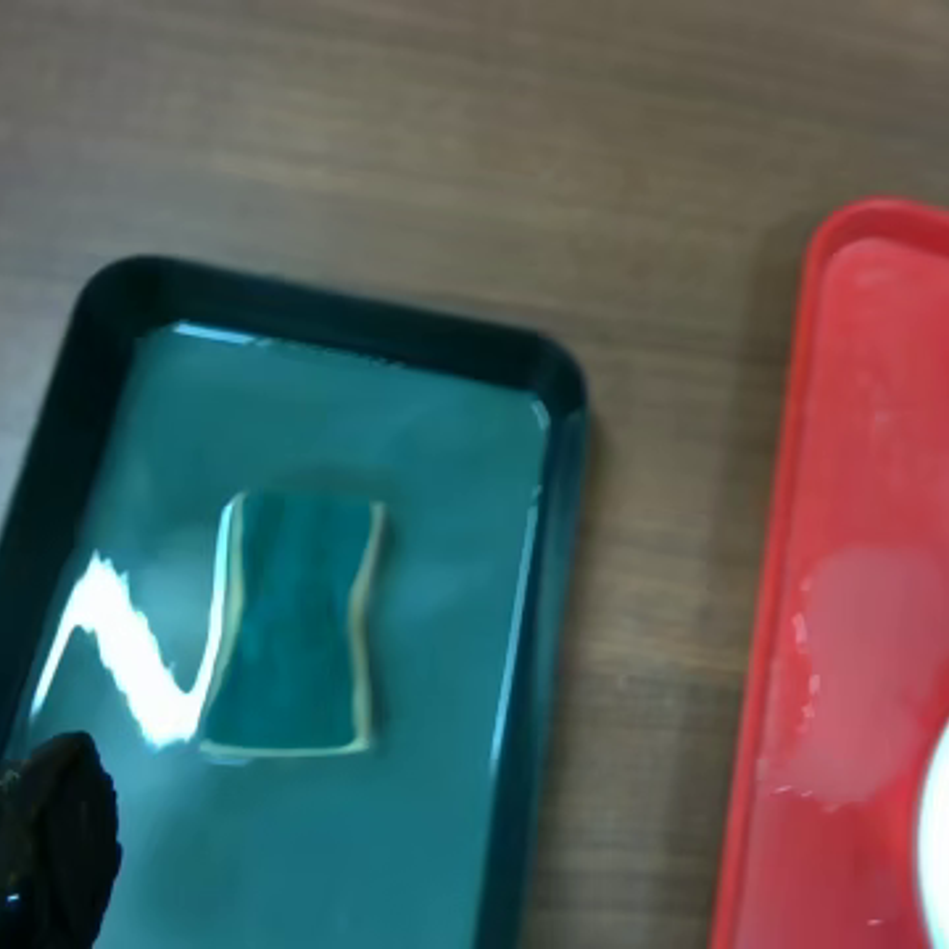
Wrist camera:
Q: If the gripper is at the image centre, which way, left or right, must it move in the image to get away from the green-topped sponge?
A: Right.
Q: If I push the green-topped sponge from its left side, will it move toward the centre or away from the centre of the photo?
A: Toward the centre.
